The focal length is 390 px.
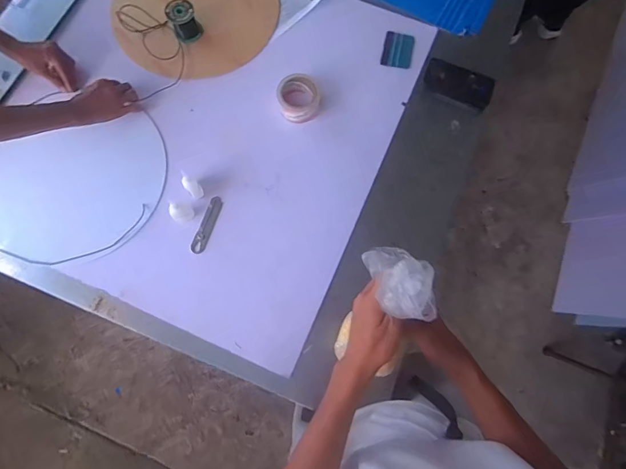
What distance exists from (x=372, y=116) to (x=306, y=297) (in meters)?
0.44

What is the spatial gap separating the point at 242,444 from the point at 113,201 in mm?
1067

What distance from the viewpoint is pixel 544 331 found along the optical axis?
1.49 metres

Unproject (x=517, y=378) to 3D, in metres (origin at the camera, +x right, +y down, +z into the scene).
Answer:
(0.823, 0.579, 1.555)

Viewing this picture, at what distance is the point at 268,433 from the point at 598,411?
3.951ft

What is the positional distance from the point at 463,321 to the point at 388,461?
1.30 m

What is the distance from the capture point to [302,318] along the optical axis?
842 mm

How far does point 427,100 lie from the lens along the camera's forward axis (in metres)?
0.91

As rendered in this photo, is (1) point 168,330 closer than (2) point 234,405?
Yes

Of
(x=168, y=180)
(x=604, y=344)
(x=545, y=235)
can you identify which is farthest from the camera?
(x=545, y=235)

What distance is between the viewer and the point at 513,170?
1.65 m

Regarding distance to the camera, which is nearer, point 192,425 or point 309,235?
point 309,235

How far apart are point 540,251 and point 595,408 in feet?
1.99

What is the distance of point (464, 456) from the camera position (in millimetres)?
426

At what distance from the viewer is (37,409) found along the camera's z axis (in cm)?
148.3

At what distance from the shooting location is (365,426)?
2.015 ft

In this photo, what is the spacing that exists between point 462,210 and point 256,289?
1.00 metres

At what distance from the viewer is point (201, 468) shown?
144.1 centimetres

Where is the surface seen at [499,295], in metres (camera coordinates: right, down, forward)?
(0.744, 0.245, 1.545)

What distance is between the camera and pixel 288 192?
34.49 inches

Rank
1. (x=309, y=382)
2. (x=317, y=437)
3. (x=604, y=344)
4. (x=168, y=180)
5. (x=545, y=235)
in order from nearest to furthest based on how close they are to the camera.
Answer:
(x=317, y=437)
(x=309, y=382)
(x=168, y=180)
(x=604, y=344)
(x=545, y=235)

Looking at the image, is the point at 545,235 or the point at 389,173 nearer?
the point at 389,173

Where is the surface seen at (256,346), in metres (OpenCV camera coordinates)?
(-0.118, 0.233, 0.803)
